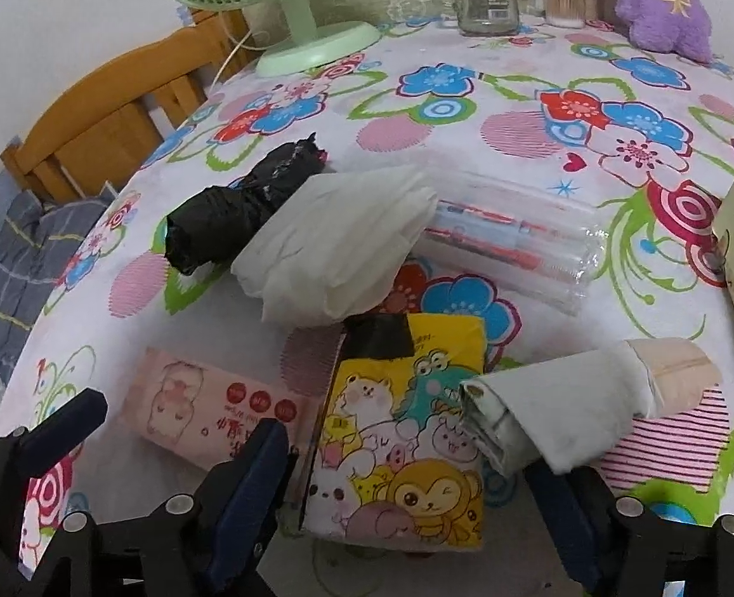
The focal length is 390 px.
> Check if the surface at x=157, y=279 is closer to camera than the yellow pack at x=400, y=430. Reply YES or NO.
NO
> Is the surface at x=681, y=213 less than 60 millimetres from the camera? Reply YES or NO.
NO
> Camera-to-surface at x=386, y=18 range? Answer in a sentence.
It's about 487 millimetres away.
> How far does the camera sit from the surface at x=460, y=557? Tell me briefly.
97 millimetres, roughly.
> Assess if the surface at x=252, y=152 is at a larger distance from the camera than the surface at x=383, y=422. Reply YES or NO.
YES
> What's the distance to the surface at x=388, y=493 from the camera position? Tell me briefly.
Around 94 millimetres.
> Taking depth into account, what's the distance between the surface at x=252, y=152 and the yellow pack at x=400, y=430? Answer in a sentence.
I'd say 263 millimetres.
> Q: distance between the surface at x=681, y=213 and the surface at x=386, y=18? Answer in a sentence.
I get 528 millimetres.
